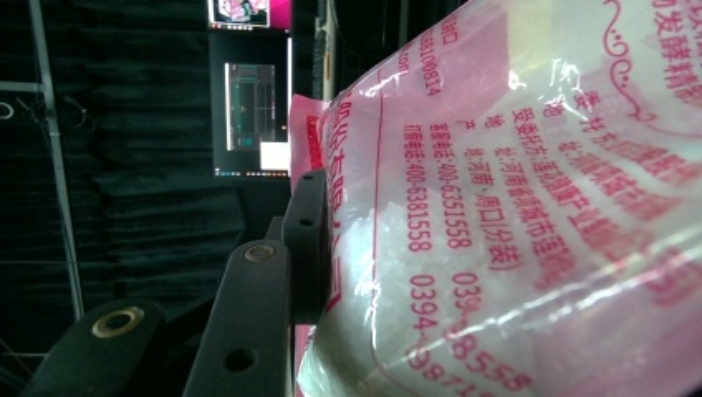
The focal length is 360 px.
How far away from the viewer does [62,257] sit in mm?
2205

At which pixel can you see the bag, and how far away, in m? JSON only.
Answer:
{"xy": [512, 205], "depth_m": 0.086}

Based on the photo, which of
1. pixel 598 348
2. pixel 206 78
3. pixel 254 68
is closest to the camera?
pixel 598 348

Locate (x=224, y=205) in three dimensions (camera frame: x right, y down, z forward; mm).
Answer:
(-763, 50, 2189)

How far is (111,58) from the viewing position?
6.315ft

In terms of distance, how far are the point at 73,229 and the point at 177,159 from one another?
789 mm

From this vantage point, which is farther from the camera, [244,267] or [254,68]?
[254,68]

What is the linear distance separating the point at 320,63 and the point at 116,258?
1.81m

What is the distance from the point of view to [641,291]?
0.07m

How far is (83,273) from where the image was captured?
2235 mm

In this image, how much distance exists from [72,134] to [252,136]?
44.93 inches

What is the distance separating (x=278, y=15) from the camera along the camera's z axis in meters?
1.69

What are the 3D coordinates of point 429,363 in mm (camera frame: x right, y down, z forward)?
(15, 31, 67)

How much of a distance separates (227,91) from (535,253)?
1786 millimetres

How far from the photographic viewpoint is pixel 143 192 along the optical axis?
2.14 metres

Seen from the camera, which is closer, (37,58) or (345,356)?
(345,356)

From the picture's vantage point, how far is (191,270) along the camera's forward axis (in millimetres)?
2281

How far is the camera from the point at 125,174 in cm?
209.9
